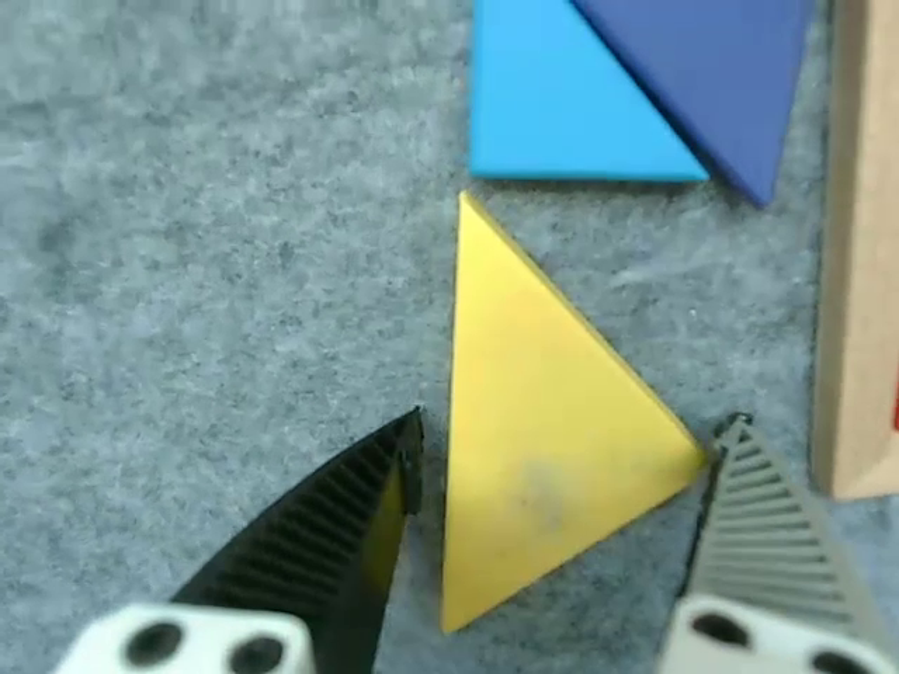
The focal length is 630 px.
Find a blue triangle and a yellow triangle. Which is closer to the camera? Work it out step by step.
Blue triangle: pixel (559, 113), depth ≈ 9.2 cm
Yellow triangle: pixel (566, 448), depth ≈ 12.1 cm
Depths: 9.2 < 12.1
Answer: blue triangle
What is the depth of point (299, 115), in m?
0.101
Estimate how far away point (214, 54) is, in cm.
9.7
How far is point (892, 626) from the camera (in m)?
0.146
